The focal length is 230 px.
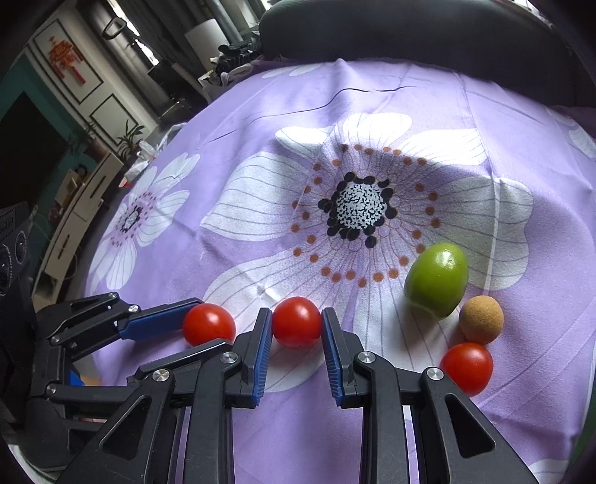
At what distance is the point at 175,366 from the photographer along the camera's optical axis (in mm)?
87

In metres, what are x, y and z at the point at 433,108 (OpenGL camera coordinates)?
(0.142, 0.154, -0.172)

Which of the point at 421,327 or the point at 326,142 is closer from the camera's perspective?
the point at 421,327

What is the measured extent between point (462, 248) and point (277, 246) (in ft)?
0.39

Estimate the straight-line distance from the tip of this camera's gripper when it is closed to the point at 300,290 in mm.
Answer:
19

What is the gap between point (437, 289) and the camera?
0.295 feet

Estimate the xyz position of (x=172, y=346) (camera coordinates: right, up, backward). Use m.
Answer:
(-0.084, -0.061, -0.130)

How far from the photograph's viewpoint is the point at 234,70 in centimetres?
43.4

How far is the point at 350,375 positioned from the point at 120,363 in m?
0.19

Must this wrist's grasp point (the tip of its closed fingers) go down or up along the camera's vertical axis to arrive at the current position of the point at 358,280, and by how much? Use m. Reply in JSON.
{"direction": "up", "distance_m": 0.023}

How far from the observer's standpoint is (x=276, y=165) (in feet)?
0.57

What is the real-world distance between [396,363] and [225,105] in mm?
450

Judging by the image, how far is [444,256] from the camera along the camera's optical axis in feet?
0.31

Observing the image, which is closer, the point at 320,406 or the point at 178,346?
the point at 320,406

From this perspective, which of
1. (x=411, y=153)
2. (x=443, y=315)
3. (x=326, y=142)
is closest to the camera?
(x=443, y=315)

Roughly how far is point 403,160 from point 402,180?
0.01 meters

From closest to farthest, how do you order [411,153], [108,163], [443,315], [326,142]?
[443,315]
[411,153]
[326,142]
[108,163]

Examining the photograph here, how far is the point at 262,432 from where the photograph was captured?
10.0 cm

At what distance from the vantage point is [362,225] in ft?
0.44

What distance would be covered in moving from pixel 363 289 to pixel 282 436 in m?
0.10

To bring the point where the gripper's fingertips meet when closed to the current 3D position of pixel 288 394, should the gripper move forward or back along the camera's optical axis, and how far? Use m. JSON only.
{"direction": "back", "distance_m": 0.019}

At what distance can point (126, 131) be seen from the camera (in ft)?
4.66

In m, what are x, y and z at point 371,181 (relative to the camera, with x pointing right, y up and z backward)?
(0.048, 0.048, -0.137)

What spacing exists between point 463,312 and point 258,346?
0.326 feet

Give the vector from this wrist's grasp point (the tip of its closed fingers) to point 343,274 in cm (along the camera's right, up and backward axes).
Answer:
(2.6, 2.5, -0.4)

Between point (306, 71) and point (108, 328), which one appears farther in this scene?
point (306, 71)

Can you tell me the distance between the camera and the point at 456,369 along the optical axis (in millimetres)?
76
